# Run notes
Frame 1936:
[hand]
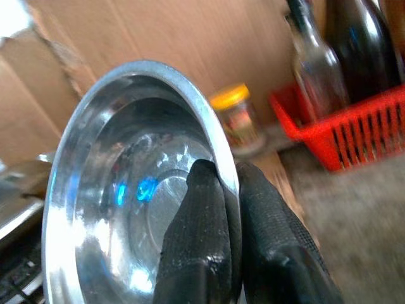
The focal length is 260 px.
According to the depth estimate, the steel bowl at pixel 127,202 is 0.176 m from the camera.
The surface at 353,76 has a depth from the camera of 0.300 m.
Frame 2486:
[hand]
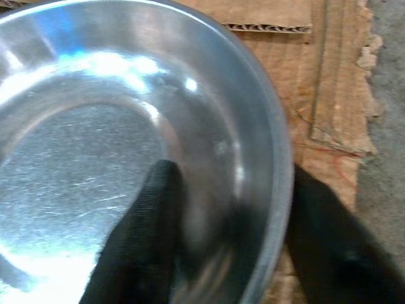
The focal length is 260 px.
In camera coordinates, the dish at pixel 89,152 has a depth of 0.122 m.
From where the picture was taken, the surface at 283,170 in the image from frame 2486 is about 0.072 m away.
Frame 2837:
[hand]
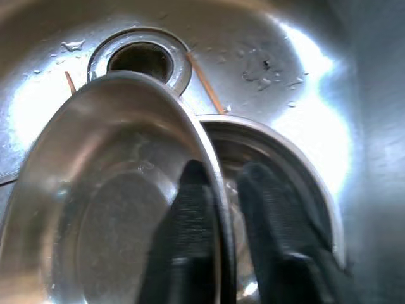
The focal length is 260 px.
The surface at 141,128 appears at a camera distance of 0.155 m.
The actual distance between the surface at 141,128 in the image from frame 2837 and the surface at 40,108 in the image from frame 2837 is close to 0.154 m.
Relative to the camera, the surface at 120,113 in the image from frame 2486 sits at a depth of 0.132 m.
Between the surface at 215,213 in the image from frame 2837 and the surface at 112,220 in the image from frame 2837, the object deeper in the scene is the surface at 112,220 in the image from frame 2837.
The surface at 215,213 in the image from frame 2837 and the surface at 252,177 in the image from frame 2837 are 0.019 m apart.
